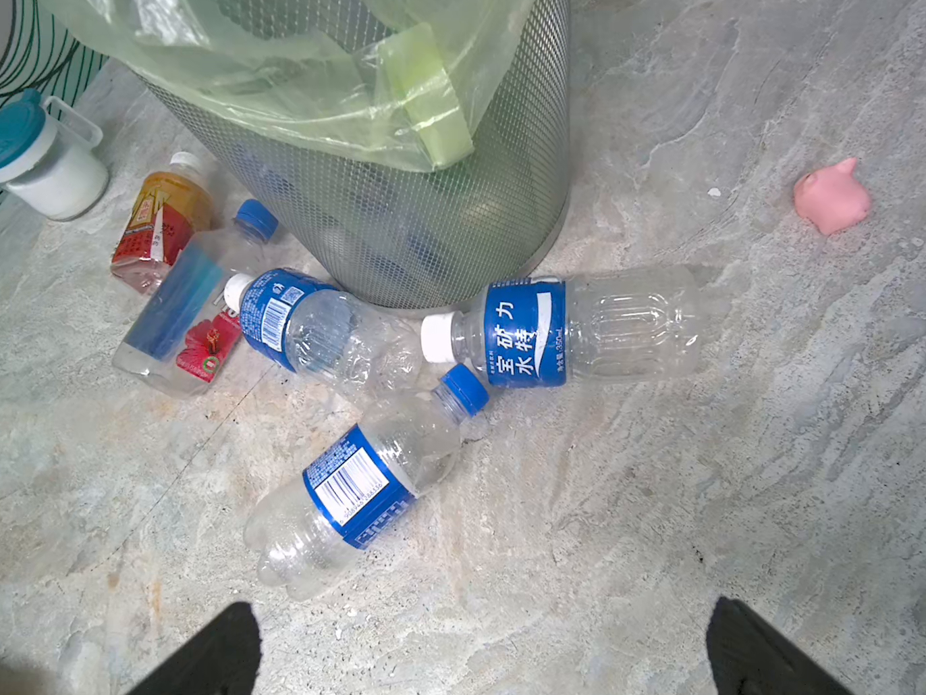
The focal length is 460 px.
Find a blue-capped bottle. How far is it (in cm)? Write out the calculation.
Location: (316, 520)
Edges: (335, 443), (401, 512)
Size in pixels = √((401 - 335)² + (512 - 443)²) = 95 px
Physical size ≈ 5.3 cm
Depth = focal length · physical size / size in pixels = 460 · 5.3 / 95 = 25.7 cm
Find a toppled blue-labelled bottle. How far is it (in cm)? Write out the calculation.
Location: (325, 334)
Edges: (300, 373), (341, 291)
Size in pixels = √((341 - 300)² + (373 - 291)²) = 92 px
Physical size ≈ 5.8 cm
Depth = focal length · physical size / size in pixels = 460 · 5.8 / 92 = 29.0 cm
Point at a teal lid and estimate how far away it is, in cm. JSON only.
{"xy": [11, 129], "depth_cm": 44.8}
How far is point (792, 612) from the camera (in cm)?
22.9
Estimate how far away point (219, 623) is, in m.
0.08
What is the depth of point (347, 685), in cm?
26.3
